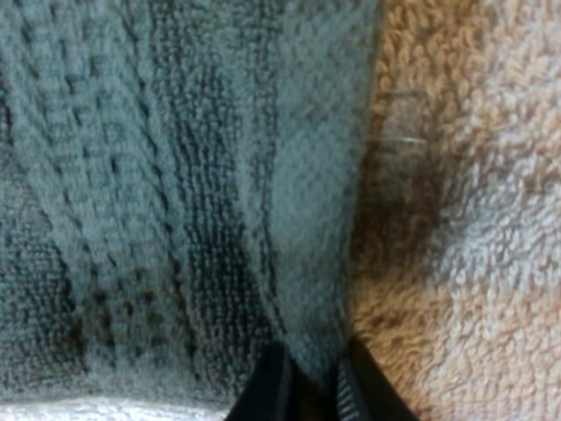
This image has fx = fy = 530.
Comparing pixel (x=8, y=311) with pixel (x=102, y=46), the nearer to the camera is pixel (x=102, y=46).
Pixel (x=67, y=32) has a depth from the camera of 10.5 cm.
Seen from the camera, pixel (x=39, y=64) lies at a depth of 10.8 cm.
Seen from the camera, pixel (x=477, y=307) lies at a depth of 11.5 cm.
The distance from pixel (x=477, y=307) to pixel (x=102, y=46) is 9.4 cm.
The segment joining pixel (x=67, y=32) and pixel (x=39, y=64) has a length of 0.9 cm.
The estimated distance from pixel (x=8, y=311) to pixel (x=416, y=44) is 10.8 cm.
